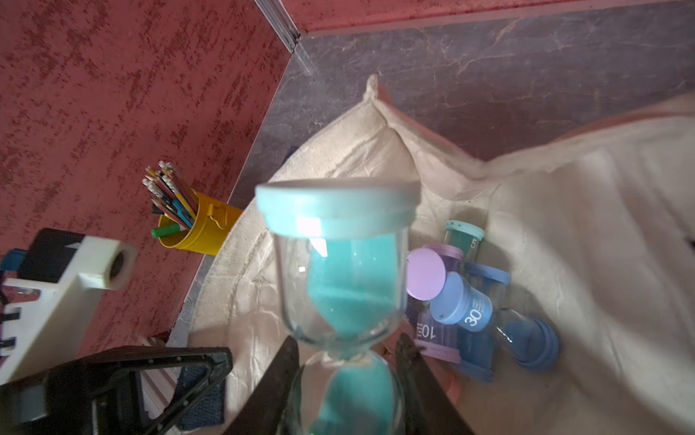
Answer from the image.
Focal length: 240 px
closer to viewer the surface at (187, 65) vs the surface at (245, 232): the surface at (245, 232)
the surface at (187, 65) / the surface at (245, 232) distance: 44 centimeters
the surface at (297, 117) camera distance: 51 centimeters
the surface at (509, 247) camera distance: 26 centimeters
